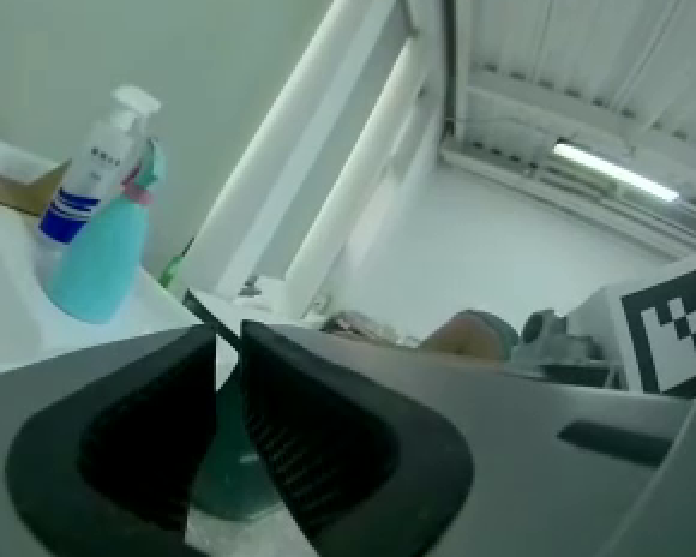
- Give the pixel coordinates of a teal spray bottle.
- (92, 267)
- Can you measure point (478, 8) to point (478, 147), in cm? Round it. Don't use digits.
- two hundred thirty centimetres
